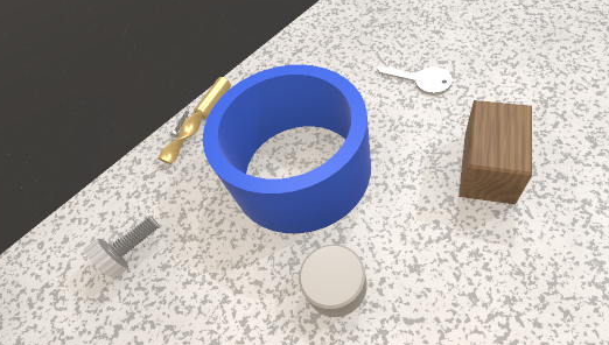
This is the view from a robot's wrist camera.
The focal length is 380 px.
(1) From the camera's point of view, is the block at (497, 152) or the key at (424, 78) farther away?
Solution: key
(2) am i right that the cylinder at (333, 280) is further from camera than the bolt at (114, 253)
True or false?
Solution: False
(3) what's the real distance the bolt at (114, 253) to the key at (424, 78)
Give it in inches. Number only.
Solution: 9.2
(4) How much distance lies between the surface at (4, 153) and the surface at (29, 316), point to point? Give it in inches. Number only.
Solution: 58.4
